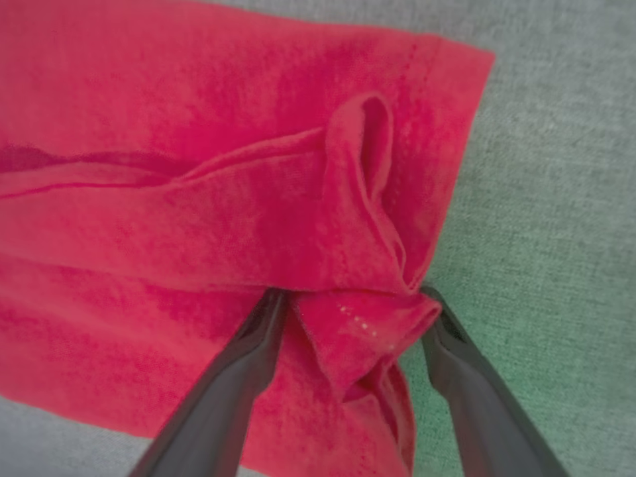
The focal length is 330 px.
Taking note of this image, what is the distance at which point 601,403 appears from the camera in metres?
0.08

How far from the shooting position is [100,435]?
0.463 feet

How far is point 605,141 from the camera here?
0.07 metres

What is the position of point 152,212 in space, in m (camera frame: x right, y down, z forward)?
(-0.049, -0.008, 0.101)

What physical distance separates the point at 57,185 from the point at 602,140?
0.511 feet

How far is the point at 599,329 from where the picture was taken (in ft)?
0.26

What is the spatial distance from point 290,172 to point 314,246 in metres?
0.02

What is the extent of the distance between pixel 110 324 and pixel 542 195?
5.55 inches

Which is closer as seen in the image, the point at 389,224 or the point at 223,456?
the point at 223,456

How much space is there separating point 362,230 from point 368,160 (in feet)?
0.06

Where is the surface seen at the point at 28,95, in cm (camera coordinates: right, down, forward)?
(-9.2, -4.5, 11.1)

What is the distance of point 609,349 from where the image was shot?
0.08m

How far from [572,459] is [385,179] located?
104 millimetres

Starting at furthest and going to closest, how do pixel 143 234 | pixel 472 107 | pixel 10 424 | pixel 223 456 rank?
pixel 10 424 → pixel 143 234 → pixel 472 107 → pixel 223 456

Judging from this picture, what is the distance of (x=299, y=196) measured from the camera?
0.299 ft

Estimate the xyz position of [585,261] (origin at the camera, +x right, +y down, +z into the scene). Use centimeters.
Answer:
(7.1, 0.6, 7.9)

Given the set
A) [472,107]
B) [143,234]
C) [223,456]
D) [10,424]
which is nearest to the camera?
[223,456]

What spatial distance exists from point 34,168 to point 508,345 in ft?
0.53

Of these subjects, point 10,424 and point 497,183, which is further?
point 10,424

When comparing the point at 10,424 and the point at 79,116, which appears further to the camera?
the point at 10,424

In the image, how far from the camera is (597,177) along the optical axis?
0.08 meters

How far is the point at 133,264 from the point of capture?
106 millimetres

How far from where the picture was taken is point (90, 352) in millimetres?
123
